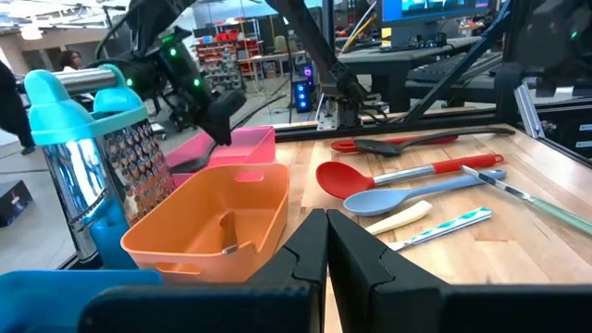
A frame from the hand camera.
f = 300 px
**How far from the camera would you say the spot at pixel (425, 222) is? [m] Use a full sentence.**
The spot at pixel (425, 222) appears at a camera distance of 0.376 m.

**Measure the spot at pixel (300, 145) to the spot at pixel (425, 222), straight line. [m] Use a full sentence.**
The straight-line distance between the spot at pixel (300, 145) and the spot at pixel (425, 222) is 0.359 m.

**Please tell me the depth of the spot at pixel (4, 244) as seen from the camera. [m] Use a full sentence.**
The depth at the spot at pixel (4, 244) is 1.916 m.

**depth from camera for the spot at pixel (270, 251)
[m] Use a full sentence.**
Along the camera's viewing axis, the spot at pixel (270, 251) is 0.345 m out.

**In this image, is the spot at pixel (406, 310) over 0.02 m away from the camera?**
Yes

